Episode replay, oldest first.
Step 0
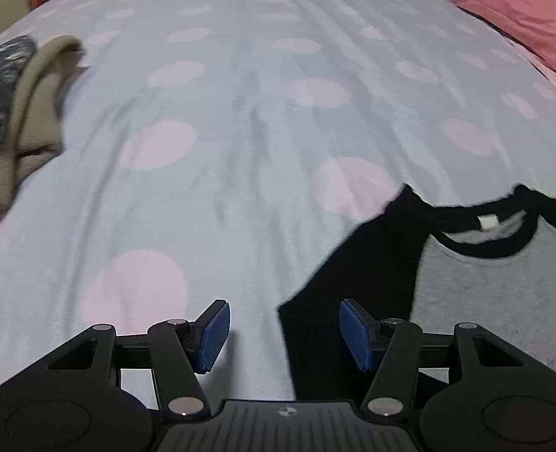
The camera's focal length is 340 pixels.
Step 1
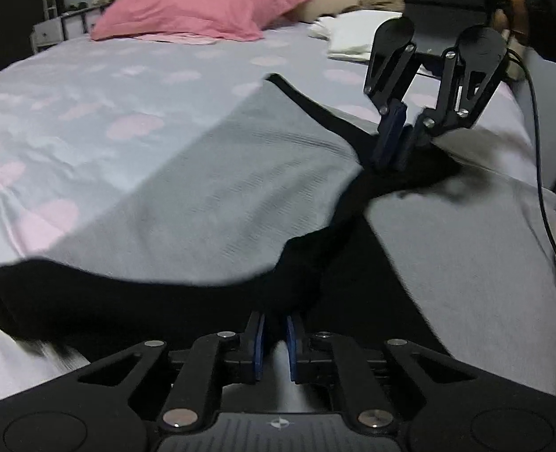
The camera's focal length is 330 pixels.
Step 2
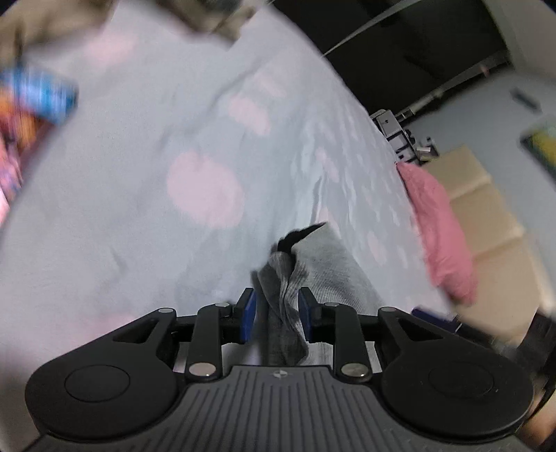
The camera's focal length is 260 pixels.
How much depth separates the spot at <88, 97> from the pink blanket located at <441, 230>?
766 millimeters
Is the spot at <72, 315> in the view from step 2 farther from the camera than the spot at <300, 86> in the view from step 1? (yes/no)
no
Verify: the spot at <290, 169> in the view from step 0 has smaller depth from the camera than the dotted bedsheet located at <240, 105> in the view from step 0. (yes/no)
yes
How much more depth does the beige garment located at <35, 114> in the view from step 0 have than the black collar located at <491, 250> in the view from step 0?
35 millimeters
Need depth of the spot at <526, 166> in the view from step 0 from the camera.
307 millimeters
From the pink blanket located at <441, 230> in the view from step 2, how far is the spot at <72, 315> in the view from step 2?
1105 millimeters
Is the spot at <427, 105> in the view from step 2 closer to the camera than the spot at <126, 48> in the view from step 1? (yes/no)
no
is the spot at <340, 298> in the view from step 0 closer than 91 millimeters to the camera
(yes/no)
no
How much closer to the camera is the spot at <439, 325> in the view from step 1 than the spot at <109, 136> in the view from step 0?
127 millimeters
